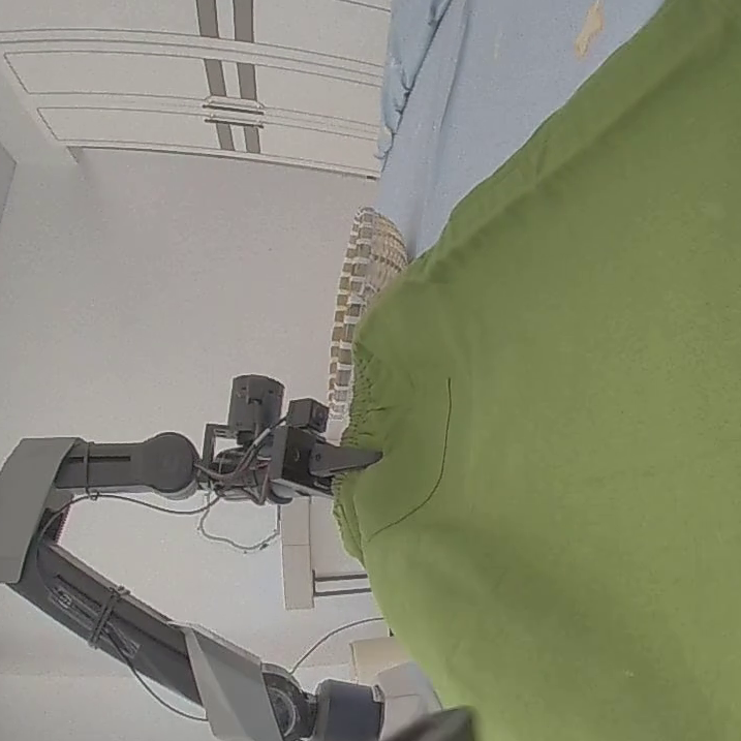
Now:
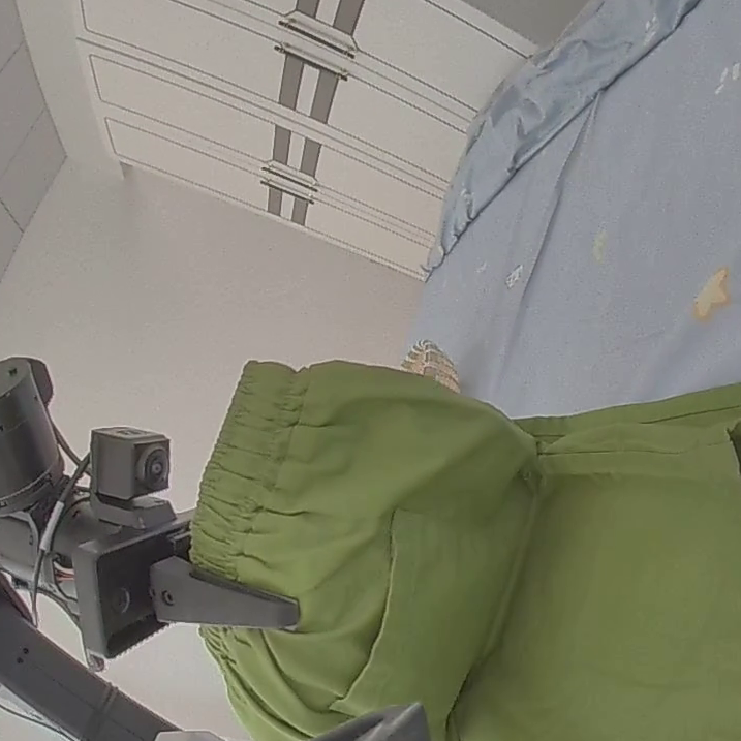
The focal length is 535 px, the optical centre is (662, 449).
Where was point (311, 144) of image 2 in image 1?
[244, 67]
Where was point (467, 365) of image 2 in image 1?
[411, 224]
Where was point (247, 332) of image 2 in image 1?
[235, 273]
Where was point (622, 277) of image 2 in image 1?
[514, 59]
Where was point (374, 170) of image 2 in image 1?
[314, 76]
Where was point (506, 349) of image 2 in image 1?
[436, 189]
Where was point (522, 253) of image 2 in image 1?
[443, 93]
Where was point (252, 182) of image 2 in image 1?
[198, 123]
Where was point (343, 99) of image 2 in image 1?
[263, 12]
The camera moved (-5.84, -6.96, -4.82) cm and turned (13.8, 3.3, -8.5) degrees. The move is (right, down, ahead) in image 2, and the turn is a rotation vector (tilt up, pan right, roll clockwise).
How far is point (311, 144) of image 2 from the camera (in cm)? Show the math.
Match in image 1: (244, 67)
Lens distortion: too large to triangulate
Depth ≈ 154.0 cm
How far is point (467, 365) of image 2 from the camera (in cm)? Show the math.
Match in image 1: (411, 224)
Lens distortion: too large to triangulate
Depth ≈ 72.6 cm
